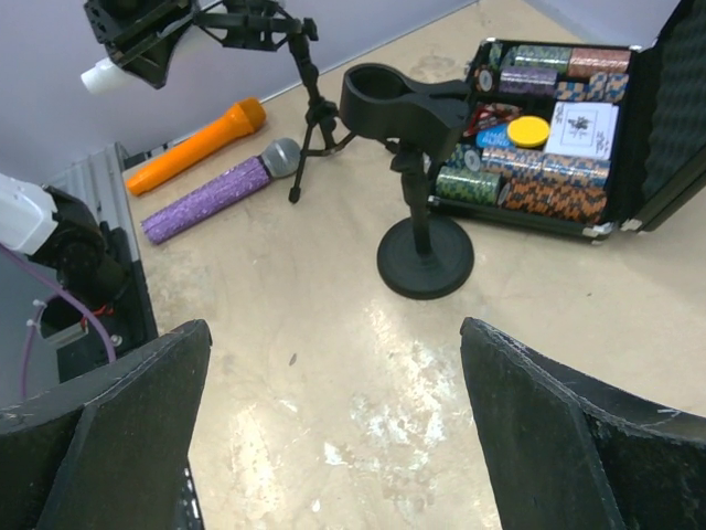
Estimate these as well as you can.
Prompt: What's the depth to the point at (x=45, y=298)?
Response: 63.3 centimetres

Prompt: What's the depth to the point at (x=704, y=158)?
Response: 38.4 centimetres

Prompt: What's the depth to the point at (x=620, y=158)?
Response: 54.2 centimetres

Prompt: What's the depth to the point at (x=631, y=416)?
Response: 7.6 centimetres

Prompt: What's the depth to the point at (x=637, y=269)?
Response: 50.5 centimetres

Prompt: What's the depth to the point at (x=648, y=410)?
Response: 7.9 centimetres

